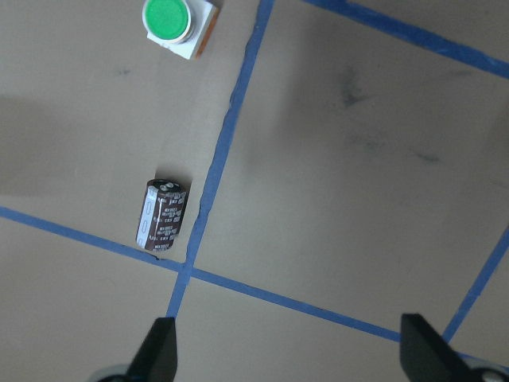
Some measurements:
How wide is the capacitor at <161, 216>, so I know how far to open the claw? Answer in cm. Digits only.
3.2

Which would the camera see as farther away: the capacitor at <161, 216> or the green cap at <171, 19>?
capacitor

